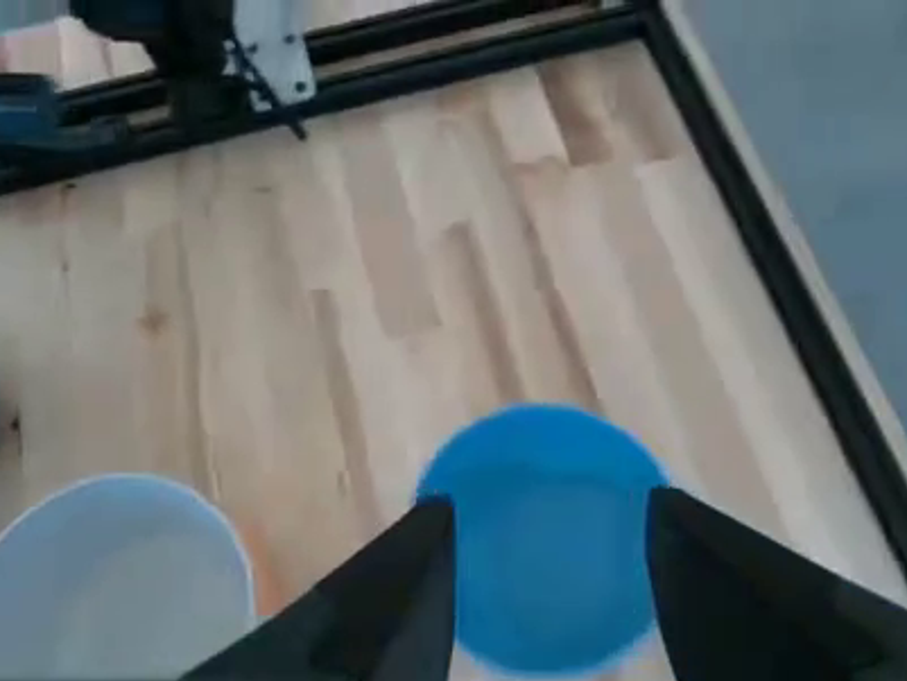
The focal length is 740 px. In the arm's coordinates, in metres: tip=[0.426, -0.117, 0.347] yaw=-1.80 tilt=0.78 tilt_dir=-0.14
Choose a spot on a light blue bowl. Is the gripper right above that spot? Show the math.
Light blue bowl: at (546, 476)
Going straight down, the gripper lands at: (553, 673)
Offset right in the image ≈ -0.001 m
Offset up in the image ≈ 0.122 m
Image right, in the arm's axes = (cos(yaw), sin(yaw)) = (cos(-1.80), sin(-1.80)) = (-0.227, -0.974)
Image up, in the arm's axes = (-sin(yaw), cos(yaw)) = (0.974, -0.227)
Move = offset right × image right + offset up × image up = -0.001 × (-0.227, -0.974) + 0.122 × (0.974, -0.227) = (0.119, -0.027) m
Target = tip + move = (0.426, -0.117) + (0.119, -0.027) = (0.545, -0.144) m
Length of the move = √(0.119² + (-0.027)²) = 0.122 m
Lined up (within 0.02 m)? 0.122 ≥ 0.02, so no
